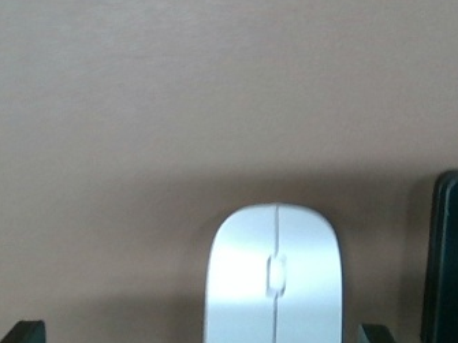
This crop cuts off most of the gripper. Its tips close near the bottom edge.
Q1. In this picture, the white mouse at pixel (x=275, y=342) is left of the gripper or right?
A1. right

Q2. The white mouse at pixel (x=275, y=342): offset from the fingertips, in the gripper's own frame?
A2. 2.7 cm right / 2.9 cm down / 5.5 cm forward

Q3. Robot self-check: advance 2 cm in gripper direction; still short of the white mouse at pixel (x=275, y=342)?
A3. yes

